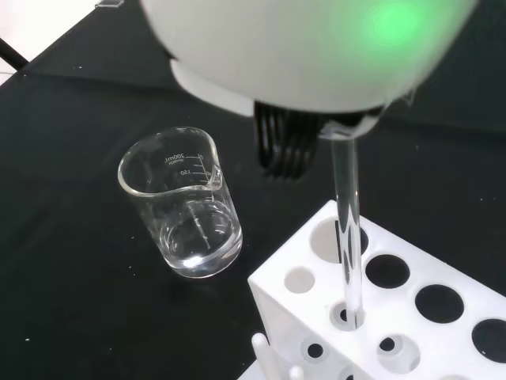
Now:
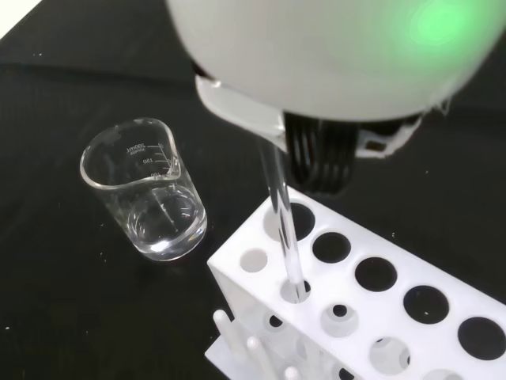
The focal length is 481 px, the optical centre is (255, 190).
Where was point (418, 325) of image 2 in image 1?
[491, 364]
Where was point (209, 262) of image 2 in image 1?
[250, 279]
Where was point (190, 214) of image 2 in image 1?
[225, 231]
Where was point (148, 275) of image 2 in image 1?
[178, 293]
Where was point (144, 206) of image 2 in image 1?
[179, 218]
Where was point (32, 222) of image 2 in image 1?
[62, 232]
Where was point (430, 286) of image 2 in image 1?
[501, 319]
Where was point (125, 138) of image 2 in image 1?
[165, 146]
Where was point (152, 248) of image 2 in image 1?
[184, 263]
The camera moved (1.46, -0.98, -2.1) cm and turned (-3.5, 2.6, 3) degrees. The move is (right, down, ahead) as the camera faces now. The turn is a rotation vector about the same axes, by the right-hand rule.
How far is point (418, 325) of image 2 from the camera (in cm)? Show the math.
Same point in image 1: (491, 364)
Lens distortion: small
With the camera's turn undone = (491, 364) rotated by (3.5, -2.6, -3) degrees = (468, 317)
Disparity in x = 468 - 418 = 50 px
Pixels from centre = 468 - 255 = 213 px
Depth = (focal length * move right - pixels from centre * move ahead) / disparity = (481 * 1.46 - 213 * (-2.1)) / 50 = (702.26 - (-447.3)) / 50 = 1149.56 / 50 = 23.0 cm
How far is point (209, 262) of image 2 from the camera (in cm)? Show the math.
Same point in image 1: (250, 279)
Lens distortion: small
With the camera's turn undone = (250, 279) rotated by (3.5, -2.6, -3) degrees = (232, 250)
Disparity in x = 232 - 209 = 23 px
Pixels from centre = 232 - 255 = -23 px
Depth = (focal length * move right - pixels from centre * move ahead) / disparity = (481 * 1.46 - (-23) * (-2.1)) / 23 = (702.26 - 48.3) / 23 = 653.96 / 23 = 28.4 cm
